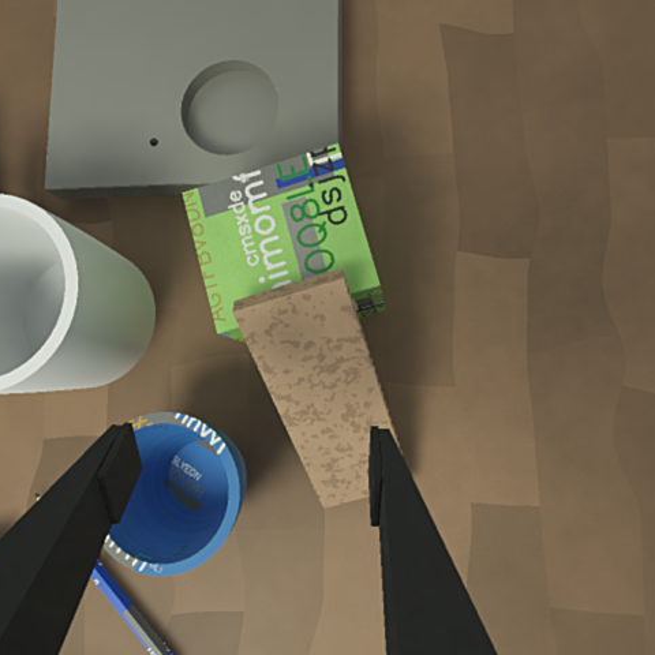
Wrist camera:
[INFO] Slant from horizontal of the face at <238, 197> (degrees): 0
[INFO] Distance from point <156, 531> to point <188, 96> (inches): 8.0
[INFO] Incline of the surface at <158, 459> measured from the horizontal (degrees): 74
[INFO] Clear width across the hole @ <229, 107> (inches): 1.9
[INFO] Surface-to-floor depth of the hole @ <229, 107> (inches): 0.3
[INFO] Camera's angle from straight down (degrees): 11
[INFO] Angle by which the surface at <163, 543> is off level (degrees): 78
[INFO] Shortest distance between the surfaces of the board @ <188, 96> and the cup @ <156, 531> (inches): 4.3
